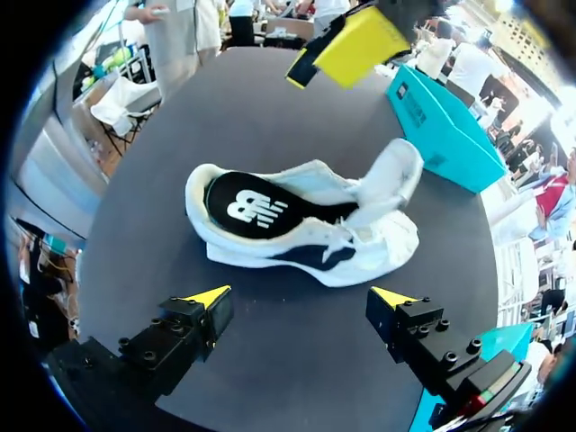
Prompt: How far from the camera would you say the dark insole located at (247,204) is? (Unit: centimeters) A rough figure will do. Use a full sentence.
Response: Along the camera's viewing axis, the dark insole located at (247,204) is 17 centimeters out.

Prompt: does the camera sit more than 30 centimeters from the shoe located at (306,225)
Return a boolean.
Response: false

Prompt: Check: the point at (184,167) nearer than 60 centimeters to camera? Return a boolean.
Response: true

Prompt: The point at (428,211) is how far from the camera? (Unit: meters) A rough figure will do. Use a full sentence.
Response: The range from the camera to the point at (428,211) is 0.32 meters.

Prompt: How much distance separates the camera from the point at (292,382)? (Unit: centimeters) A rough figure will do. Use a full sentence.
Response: In this image, the depth of the point at (292,382) is roughly 18 centimeters.

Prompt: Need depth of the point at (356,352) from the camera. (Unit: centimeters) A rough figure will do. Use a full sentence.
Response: The estimated depth of the point at (356,352) from the camera is 20 centimeters.

